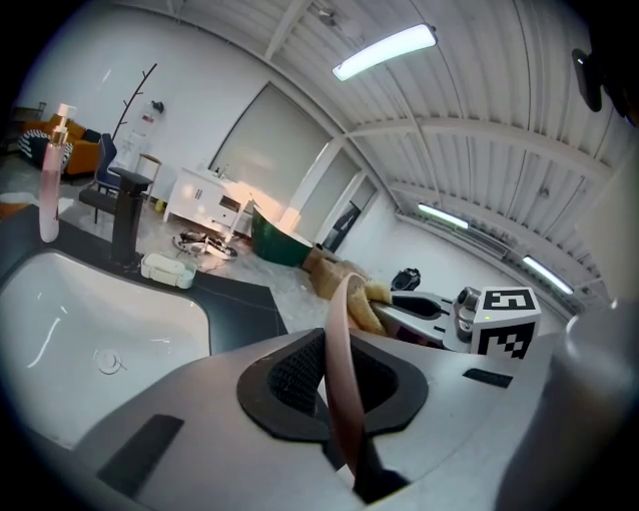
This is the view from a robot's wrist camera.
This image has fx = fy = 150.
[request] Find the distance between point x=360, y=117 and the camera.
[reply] Around 2.007 m
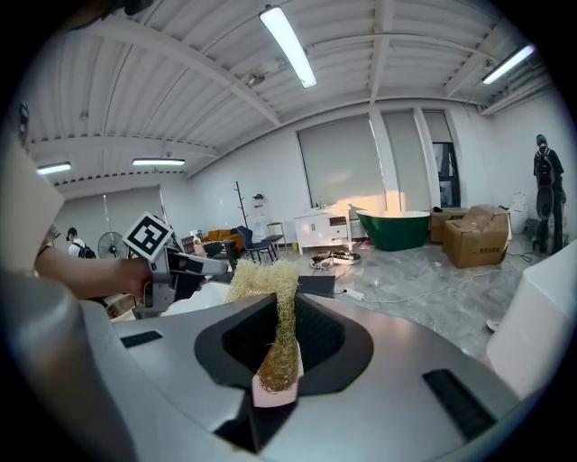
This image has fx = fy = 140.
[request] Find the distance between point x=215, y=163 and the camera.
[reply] Around 3.466 m
